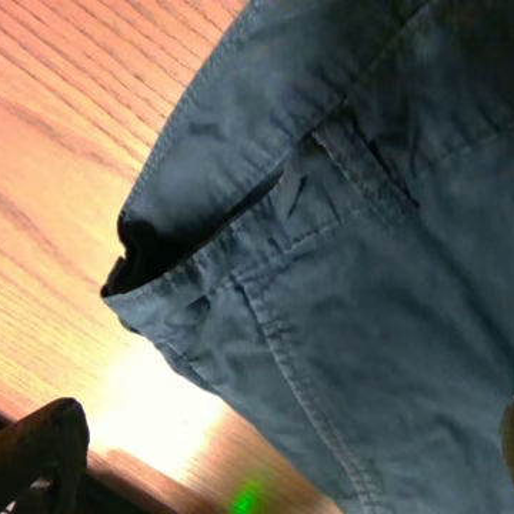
Is the gripper more to the left than the grey garment at (436, 214) is? (Y/N) -> Y.
What is the remaining forward travel for the fingers to reach the grey garment at (436, 214)? Tell me briefly. -> Close to 0.078 meters.
State the up/down offset of the grey garment at (436, 214) from the gripper's pointing line in the gripper's frame. Tell me briefly. -> Looks like 0.016 meters up.
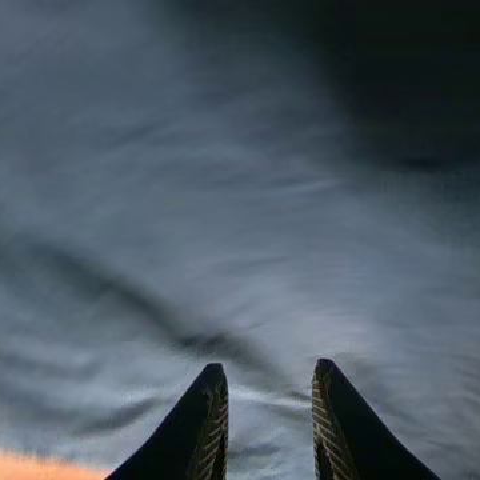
Is the gripper more to the left than the grey garment at (130, 219) is? (Y/N) -> N.
What is the remaining forward travel for the fingers to reach the grey garment at (130, 219)? Tell me briefly. -> Close to 0.067 meters.
State the up/down offset of the grey garment at (130, 219) from the gripper's pointing line in the gripper's frame. Tell me briefly. -> Looks like 0.015 meters up.
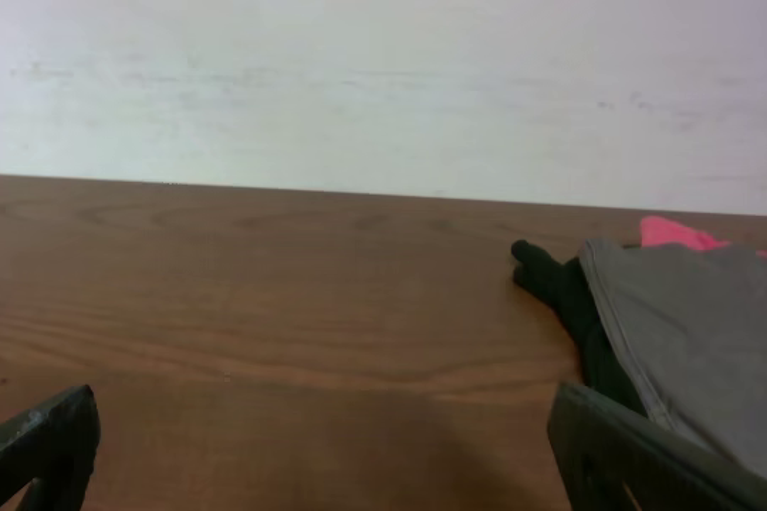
Is the gripper more to the left than the grey garment at (685, 300) is? (Y/N) -> Y.
What is the remaining forward travel for the fingers to reach the grey garment at (685, 300)? Tell me briefly. -> Close to 0.224 meters.
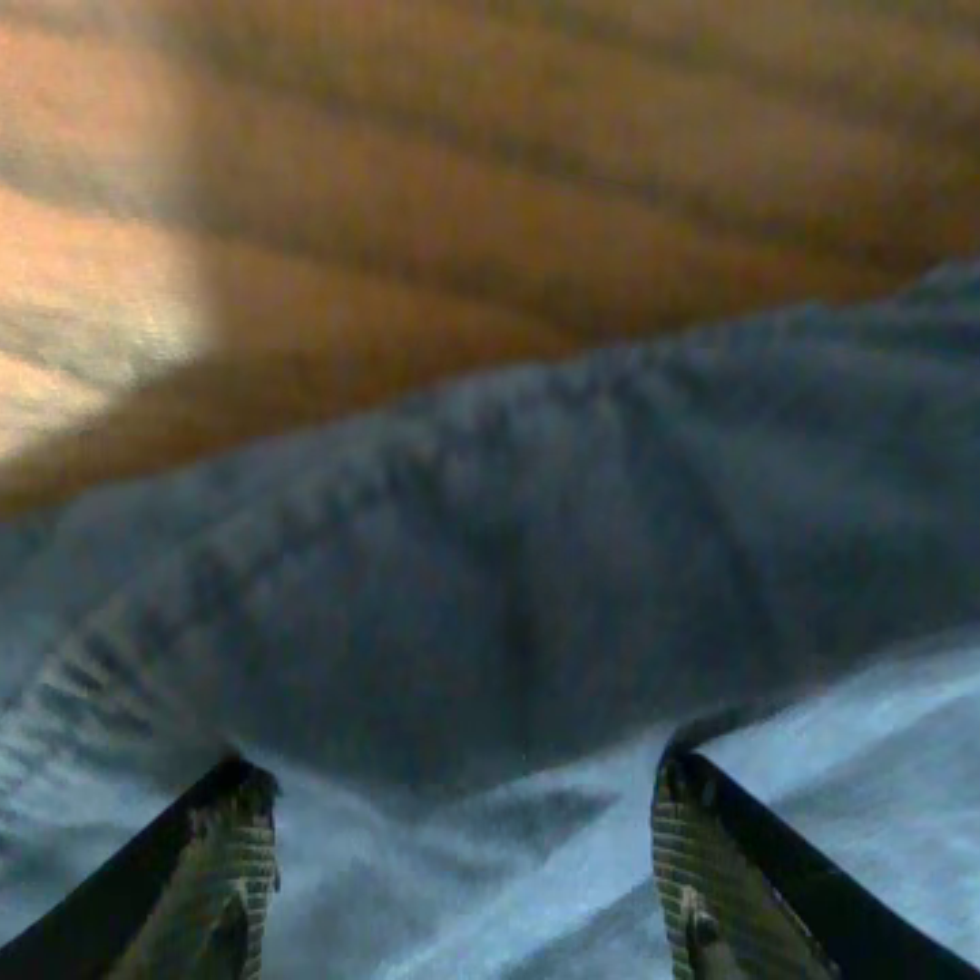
Is the gripper more to the left than the grey garment at (932, 515) is? (Y/N) -> Y.
What is the remaining forward travel for the fingers to reach the grey garment at (932, 515)? Tell me briefly. -> Close to 0.025 meters.
